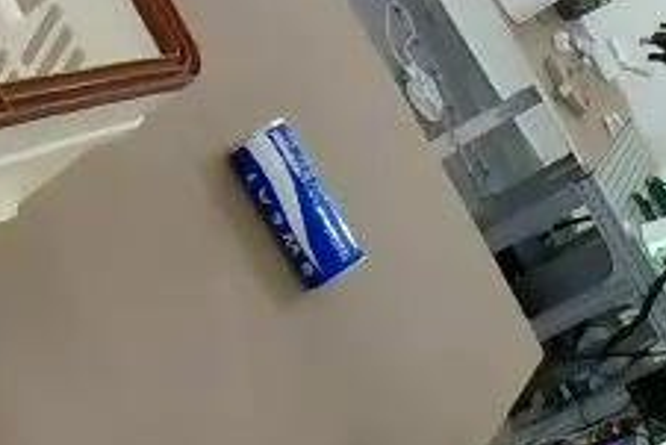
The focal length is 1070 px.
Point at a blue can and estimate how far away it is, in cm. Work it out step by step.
Position in the image: (275, 172)
Endpoints: (256, 136), (336, 274)
Size in pixels = sqrt((336 - 256)**2 + (274 - 136)**2) = 160 px
True size ~ 12.6 cm
Distance from the camera = focal length * true size / size in pixels = 1070 * 12.6 / 160 = 84.3 cm
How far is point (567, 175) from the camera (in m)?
2.878
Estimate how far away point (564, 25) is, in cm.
299.5
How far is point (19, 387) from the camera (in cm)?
55.1
